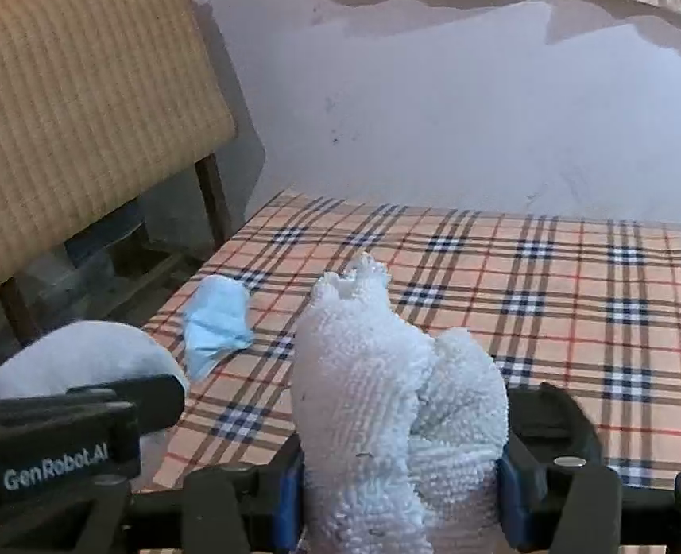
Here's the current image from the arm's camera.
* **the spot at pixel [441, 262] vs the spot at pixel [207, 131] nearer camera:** The spot at pixel [441, 262].
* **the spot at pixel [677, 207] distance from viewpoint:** 97.4 cm.
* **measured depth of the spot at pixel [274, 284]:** 63.1 cm.
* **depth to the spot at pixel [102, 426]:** 13.0 cm.
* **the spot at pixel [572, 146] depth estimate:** 101.5 cm.
